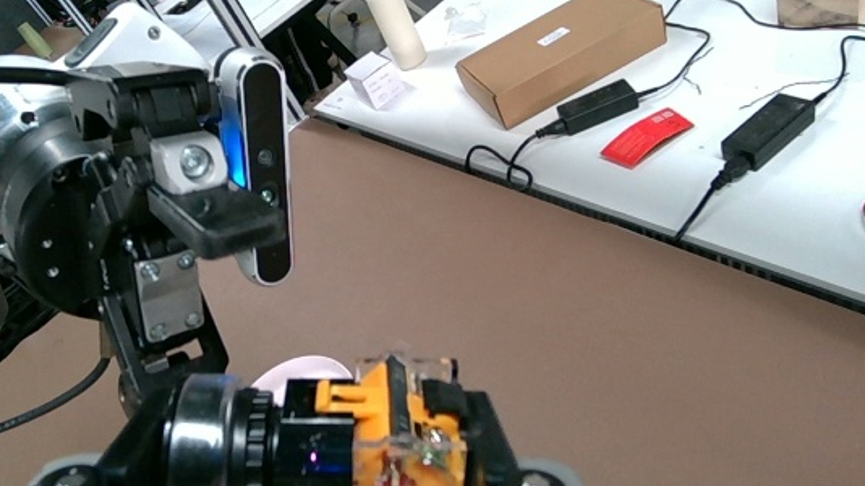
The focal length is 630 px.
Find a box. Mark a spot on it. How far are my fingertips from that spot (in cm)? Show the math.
Where the fingertips would meet: at (325, 420), depth ≈ 16.4 cm
Box: at (609, 26), depth ≈ 97.1 cm
Forward = object depth − fingertip depth = 97.1 − 16.4 = 80.7 cm
Right of the fingertips ≈ 38.9 cm
Down from the fingertips ≈ -31.7 cm
Distance = √(forward² + right² + down²) = √(80.7² + 38.9² + (-31.7)²) = 95.0 cm
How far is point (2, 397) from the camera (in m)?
1.061
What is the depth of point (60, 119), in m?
0.270
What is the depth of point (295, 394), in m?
0.143
